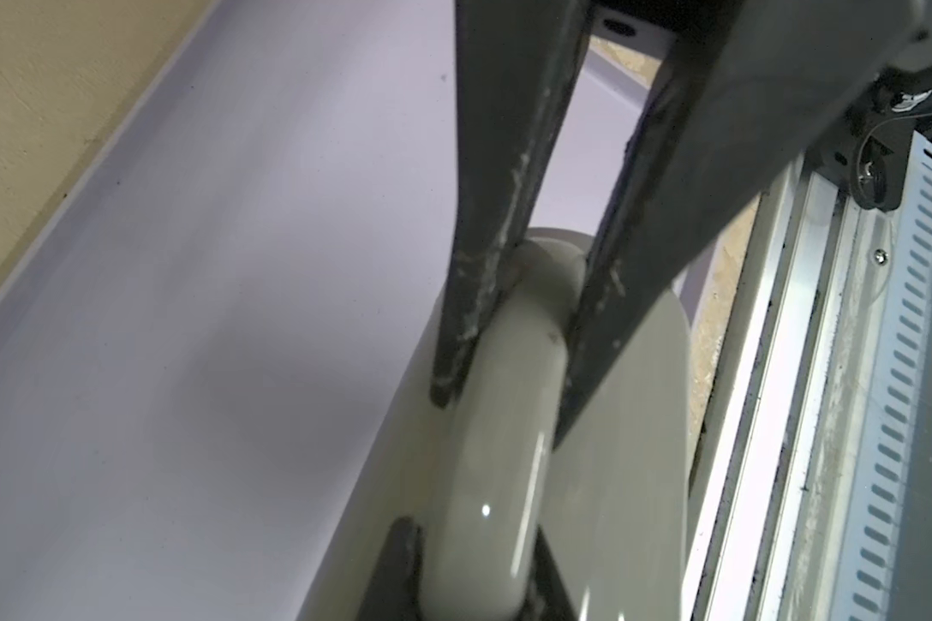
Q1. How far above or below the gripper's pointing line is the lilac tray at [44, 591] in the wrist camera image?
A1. 10.6 cm down

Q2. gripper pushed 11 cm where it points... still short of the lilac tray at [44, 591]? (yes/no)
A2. No

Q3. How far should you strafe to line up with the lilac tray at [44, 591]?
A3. 15.0 cm left

